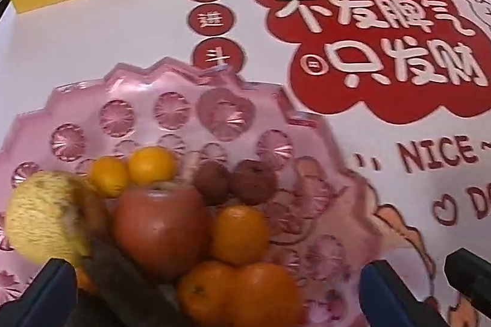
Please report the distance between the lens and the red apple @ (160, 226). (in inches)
8.6in.
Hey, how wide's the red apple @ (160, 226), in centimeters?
6.1cm.
